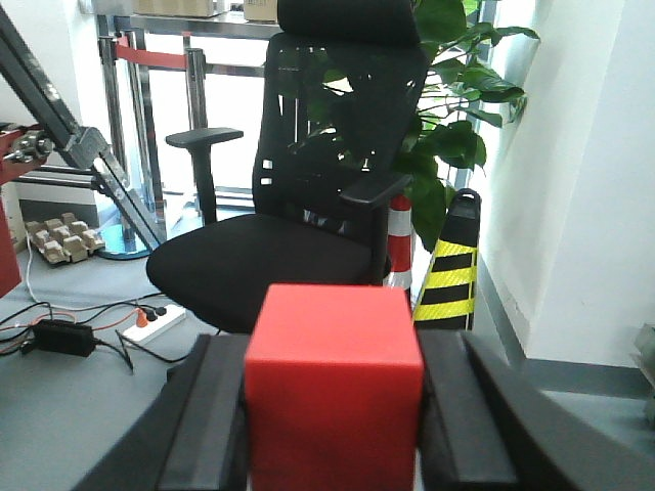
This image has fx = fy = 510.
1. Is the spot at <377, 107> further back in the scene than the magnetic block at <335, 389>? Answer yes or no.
yes
